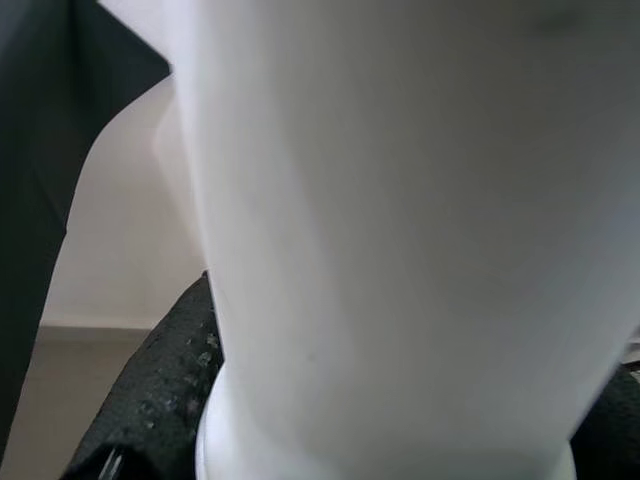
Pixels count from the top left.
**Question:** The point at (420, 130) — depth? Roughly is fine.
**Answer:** 0.05 metres or so.

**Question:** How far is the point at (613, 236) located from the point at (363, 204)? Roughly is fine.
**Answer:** I get 0.03 metres.

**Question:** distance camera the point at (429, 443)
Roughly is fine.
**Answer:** Approximately 0.06 metres.

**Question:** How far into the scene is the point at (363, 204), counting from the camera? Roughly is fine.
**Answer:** Depth: 0.05 metres.

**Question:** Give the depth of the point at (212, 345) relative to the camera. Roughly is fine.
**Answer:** I'd say 0.07 metres.

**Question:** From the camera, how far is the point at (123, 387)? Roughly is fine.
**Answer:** Looks like 0.06 metres.

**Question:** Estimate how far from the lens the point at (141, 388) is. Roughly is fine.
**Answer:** Roughly 0.06 metres from the viewpoint.

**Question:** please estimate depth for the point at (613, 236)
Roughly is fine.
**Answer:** About 0.05 metres.

